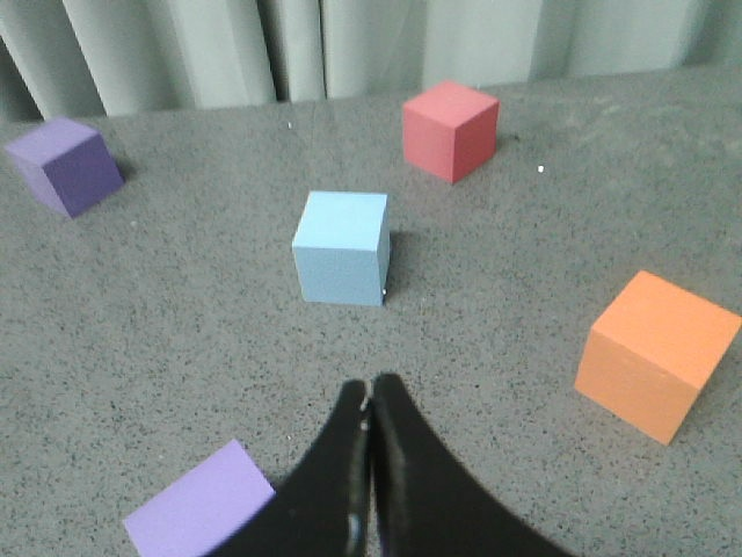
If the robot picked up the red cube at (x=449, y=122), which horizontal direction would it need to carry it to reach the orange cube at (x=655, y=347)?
Right

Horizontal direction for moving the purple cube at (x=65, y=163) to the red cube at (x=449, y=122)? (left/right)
Right

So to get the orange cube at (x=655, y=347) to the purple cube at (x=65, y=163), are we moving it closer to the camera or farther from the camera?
Farther

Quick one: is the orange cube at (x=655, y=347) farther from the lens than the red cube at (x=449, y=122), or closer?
Closer

